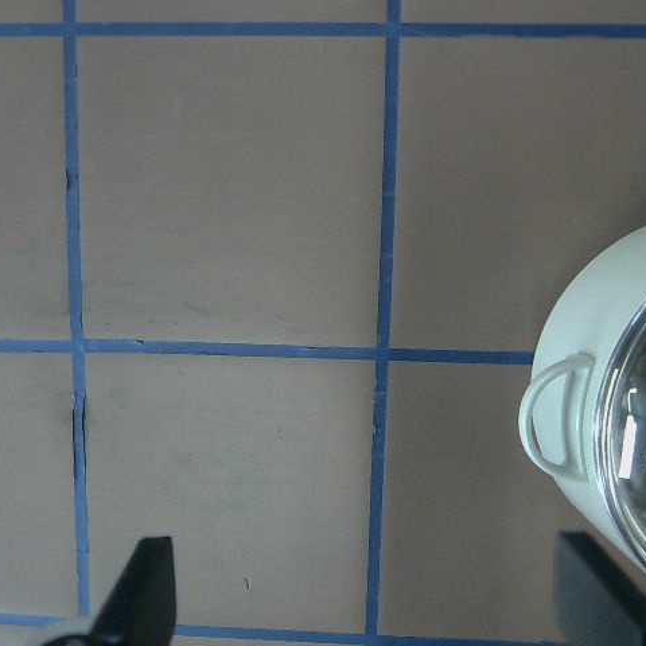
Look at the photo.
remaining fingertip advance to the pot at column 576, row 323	9.1 inches
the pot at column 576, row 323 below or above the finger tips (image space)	above
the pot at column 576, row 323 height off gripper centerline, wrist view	up 1.3 inches
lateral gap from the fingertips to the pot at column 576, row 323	right 6.0 inches
